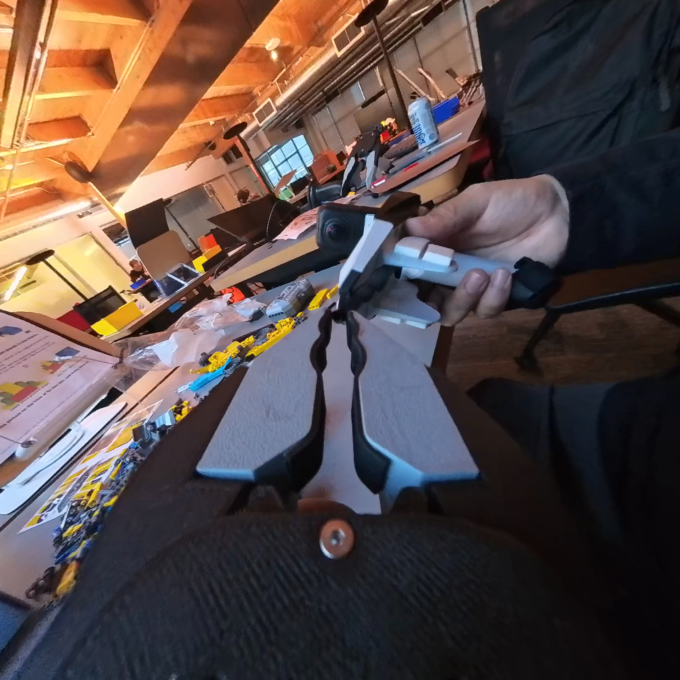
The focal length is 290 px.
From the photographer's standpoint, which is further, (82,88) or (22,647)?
(82,88)

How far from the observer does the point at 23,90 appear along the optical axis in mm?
3090

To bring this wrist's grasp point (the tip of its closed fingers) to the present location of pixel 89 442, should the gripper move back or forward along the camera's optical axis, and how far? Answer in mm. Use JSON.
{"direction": "forward", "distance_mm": 375}

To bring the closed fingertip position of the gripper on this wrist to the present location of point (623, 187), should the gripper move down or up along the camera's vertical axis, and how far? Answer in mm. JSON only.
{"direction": "up", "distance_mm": 92}

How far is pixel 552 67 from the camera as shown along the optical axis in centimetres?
68.5

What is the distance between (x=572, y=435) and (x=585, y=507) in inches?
2.29

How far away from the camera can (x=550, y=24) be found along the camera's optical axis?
26.57 inches

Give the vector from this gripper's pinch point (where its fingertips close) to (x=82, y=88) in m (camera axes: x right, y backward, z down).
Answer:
(-3.457, -3.676, -3.357)

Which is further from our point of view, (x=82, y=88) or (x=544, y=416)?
(x=82, y=88)

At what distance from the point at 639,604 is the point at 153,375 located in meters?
0.80

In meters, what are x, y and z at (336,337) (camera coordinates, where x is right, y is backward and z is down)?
(-0.005, -0.375, -0.003)

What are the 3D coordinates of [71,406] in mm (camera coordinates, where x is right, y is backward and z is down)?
(-453, -480, 111)

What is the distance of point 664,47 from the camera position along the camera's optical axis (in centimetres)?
54.0

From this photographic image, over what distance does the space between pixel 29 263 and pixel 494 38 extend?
6.40 metres

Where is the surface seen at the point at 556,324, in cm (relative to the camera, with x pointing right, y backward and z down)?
(81.3, -107.3, -5.8)

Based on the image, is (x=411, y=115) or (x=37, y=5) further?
(x=37, y=5)

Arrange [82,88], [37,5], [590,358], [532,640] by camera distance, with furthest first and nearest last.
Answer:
[82,88] > [37,5] > [590,358] > [532,640]

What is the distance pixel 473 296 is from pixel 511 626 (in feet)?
0.62

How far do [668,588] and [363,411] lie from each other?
190 mm

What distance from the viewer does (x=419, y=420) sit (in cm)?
7.6

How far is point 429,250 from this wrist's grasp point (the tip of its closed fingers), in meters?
0.07

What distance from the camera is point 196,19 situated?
127.86 inches

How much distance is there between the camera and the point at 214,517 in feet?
0.18

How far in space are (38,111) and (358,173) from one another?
611.9cm

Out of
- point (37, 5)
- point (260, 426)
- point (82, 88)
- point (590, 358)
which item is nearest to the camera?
point (260, 426)

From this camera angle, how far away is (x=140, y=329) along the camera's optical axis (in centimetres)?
174.3

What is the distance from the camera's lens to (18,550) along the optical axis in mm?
340
